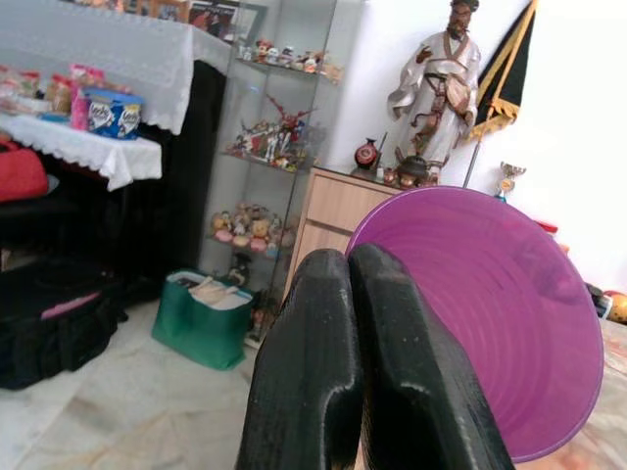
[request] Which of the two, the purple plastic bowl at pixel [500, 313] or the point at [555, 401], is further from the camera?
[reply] the purple plastic bowl at pixel [500, 313]
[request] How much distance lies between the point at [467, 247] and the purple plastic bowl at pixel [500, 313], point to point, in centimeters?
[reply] 2.5 cm
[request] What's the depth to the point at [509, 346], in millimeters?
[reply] 131 mm
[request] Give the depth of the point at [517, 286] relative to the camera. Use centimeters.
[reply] 13.5 cm
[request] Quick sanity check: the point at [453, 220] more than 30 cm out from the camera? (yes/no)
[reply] no
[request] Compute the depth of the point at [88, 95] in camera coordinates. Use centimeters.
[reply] 141.6 cm
